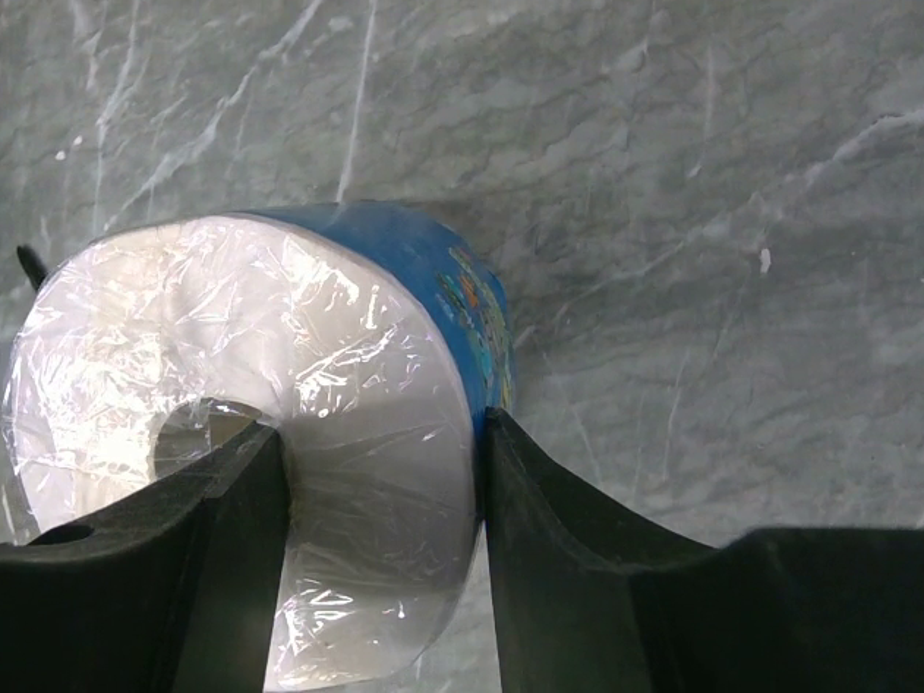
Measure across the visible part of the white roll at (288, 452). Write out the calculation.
True span ≈ 10.7 cm
Opposite edges: (47, 282), (464, 576)
Apparent span = √((464 − 47)² + (576 − 282)²) = 510 px
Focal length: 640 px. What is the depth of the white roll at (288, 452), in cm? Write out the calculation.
Depth = focal length × true span ÷ apparent span = 640 × 10.7 ÷ 510 = 13.4 cm
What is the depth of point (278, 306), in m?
0.12
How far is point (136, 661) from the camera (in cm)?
6.3
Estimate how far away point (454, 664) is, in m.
0.27
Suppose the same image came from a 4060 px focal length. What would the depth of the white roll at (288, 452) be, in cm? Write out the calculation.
Depth = focal length × true span ÷ apparent span = 4060 × 10.7 ÷ 510 = 85.2 cm
